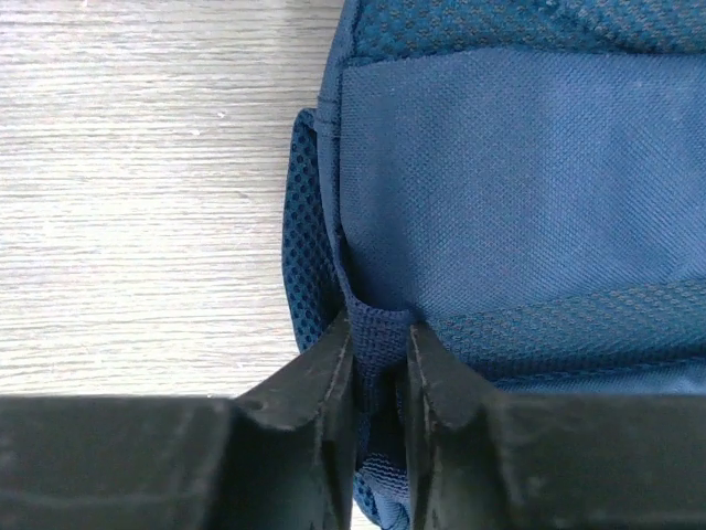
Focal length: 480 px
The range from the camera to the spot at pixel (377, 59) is 4.5 inches.
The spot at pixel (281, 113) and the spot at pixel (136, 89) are 2.0 inches apart.
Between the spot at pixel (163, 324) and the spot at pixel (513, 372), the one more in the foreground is the spot at pixel (513, 372).
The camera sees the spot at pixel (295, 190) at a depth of 5.5 inches.
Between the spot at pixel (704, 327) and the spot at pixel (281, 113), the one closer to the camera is the spot at pixel (704, 327).
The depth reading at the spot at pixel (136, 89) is 7.0 inches.
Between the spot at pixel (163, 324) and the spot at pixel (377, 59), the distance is 6.0 inches.
